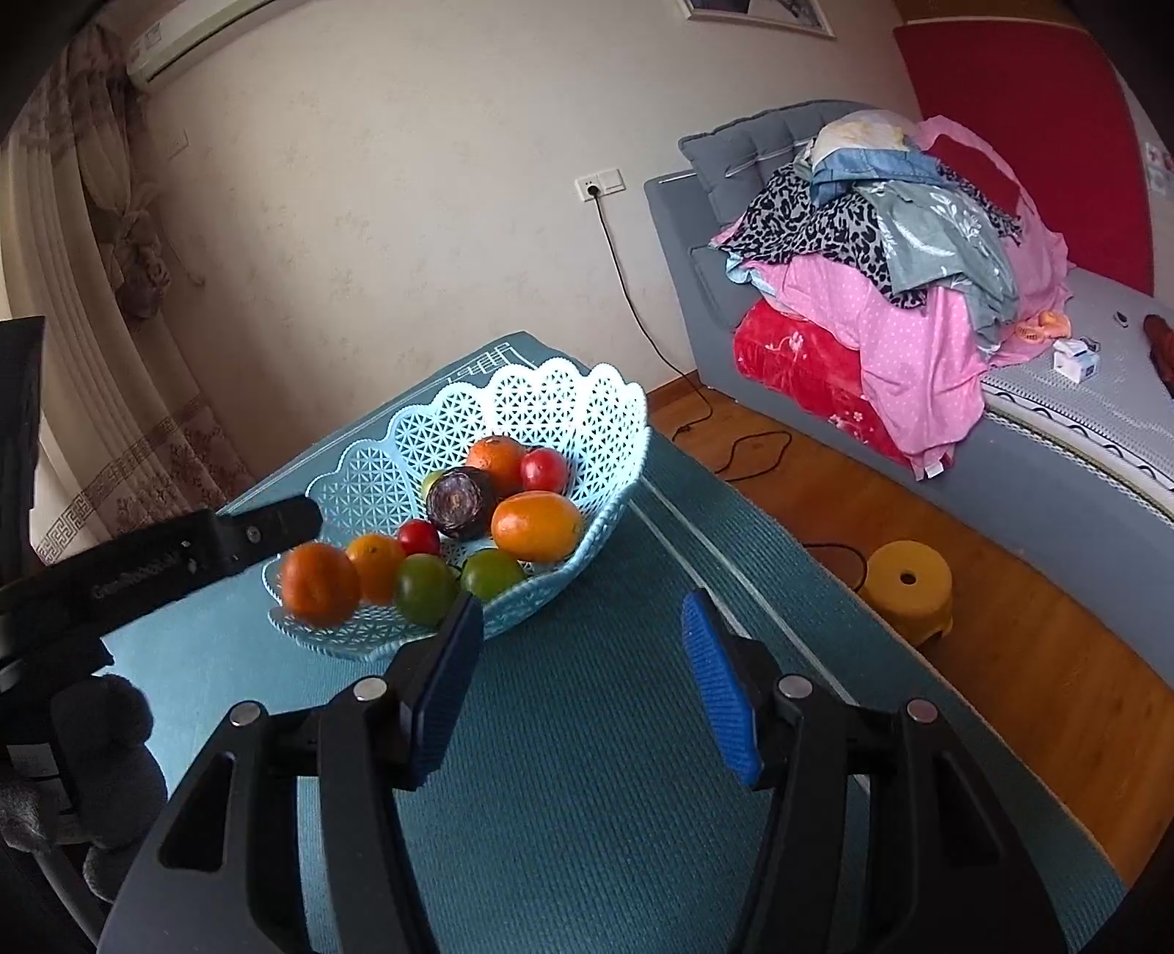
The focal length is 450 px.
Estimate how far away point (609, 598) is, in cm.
19.2
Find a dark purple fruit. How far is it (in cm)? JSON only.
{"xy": [462, 498], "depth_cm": 23.8}
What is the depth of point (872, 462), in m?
1.071
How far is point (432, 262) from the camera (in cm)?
127.2
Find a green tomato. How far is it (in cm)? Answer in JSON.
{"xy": [491, 571], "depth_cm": 18.9}
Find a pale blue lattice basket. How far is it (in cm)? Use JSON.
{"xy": [593, 419], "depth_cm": 25.4}
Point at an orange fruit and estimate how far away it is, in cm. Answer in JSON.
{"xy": [320, 581], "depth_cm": 15.0}
